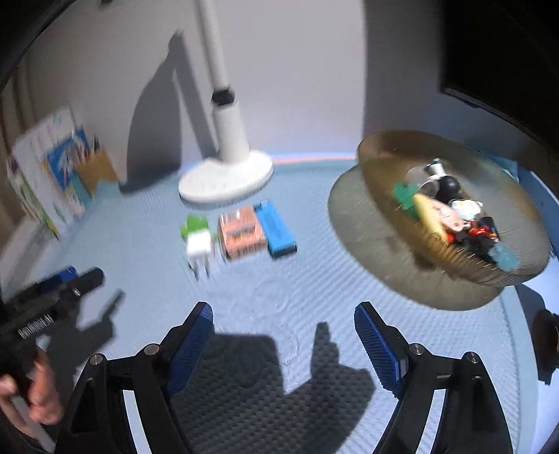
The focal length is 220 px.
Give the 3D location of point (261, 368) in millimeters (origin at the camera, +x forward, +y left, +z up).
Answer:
(145, 15, -95)

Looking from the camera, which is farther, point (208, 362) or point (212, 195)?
point (212, 195)

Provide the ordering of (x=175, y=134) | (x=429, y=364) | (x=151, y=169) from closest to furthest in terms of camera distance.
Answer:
(x=429, y=364) < (x=175, y=134) < (x=151, y=169)

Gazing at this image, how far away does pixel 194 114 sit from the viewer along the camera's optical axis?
347 millimetres

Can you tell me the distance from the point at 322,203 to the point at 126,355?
0.939 ft

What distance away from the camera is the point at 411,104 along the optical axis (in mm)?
284

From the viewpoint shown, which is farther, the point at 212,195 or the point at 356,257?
the point at 212,195

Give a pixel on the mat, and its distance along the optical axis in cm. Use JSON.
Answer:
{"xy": [314, 286], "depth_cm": 19.0}

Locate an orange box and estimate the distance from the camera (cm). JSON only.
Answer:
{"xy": [241, 233], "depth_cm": 21.9}

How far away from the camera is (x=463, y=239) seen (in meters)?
0.19

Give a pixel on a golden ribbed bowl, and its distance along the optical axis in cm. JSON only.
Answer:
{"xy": [384, 157], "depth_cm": 26.6}

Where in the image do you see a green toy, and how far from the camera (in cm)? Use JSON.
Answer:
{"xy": [195, 224], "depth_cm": 24.4}

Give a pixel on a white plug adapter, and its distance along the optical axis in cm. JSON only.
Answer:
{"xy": [199, 248], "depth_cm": 20.4}

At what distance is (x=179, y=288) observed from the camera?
0.20 metres

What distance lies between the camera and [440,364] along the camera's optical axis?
5.5 centimetres

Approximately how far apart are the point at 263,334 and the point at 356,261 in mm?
112

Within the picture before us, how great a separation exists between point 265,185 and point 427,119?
13.85 inches

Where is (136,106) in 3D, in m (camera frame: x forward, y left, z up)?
(0.318, 0.319, 0.304)

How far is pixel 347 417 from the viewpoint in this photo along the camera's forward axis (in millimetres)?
111

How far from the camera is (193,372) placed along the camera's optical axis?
14.4 cm

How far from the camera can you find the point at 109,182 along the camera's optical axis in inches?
15.33

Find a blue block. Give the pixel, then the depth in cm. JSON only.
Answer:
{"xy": [275, 231], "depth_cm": 22.5}

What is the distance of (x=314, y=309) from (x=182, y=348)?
124 millimetres
